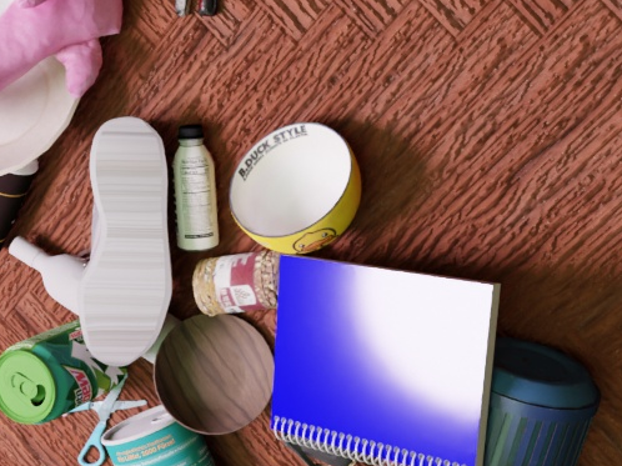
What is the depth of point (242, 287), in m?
1.06
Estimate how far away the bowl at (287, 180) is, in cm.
101.9
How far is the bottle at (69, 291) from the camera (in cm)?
116.7
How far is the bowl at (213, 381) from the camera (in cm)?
113.2
